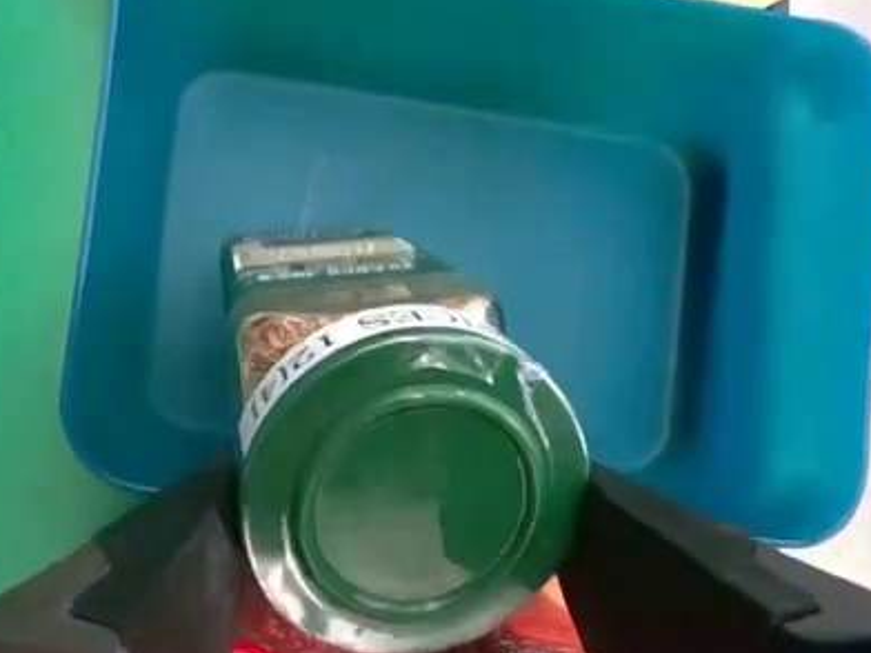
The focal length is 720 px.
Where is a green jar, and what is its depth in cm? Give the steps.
Pixel: (414, 438)
Endpoints: (241, 452), (578, 429)
Size in the image = √((578 − 241)² + (452 − 429)²) = 338 px
True size ≈ 4.2 cm
Distance from the camera = focal length × true size ÷ size in the image = 720 × 4.2 ÷ 338 = 8.9 cm
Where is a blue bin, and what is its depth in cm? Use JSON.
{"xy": [612, 138], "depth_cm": 23.2}
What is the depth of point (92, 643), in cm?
5.5
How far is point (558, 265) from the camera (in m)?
0.229
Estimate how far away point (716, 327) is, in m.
0.224
